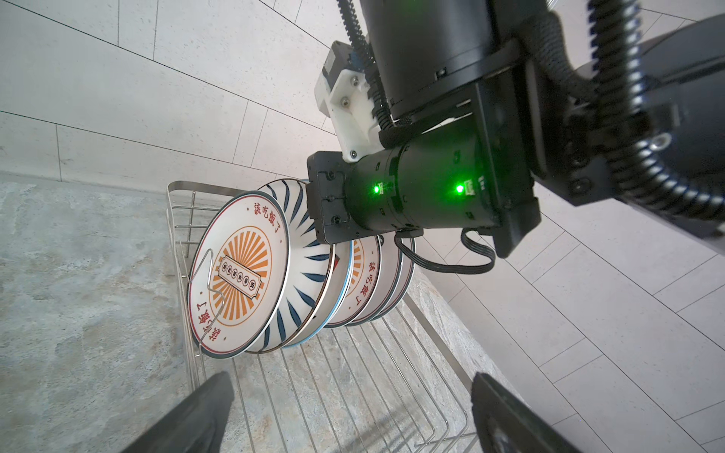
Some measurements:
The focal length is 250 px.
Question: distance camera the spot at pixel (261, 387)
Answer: The estimated depth of the spot at pixel (261, 387) from the camera is 31.4cm.

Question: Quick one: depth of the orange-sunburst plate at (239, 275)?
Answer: Along the camera's viewing axis, the orange-sunburst plate at (239, 275) is 30.2cm out.

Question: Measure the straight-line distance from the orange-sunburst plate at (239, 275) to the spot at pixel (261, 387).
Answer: In the real scene, the orange-sunburst plate at (239, 275) and the spot at pixel (261, 387) are separated by 13.4cm, point to point.

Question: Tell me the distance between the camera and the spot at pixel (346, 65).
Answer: In camera coordinates, the spot at pixel (346, 65) has a depth of 19.3cm.

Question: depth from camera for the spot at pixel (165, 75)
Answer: Looking through the camera, the spot at pixel (165, 75) is about 38.0cm away.

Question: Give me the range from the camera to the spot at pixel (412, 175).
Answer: From where the picture was taken, the spot at pixel (412, 175) is about 14.2cm away.

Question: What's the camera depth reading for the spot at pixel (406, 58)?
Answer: The spot at pixel (406, 58) lies at roughly 11.1cm from the camera.

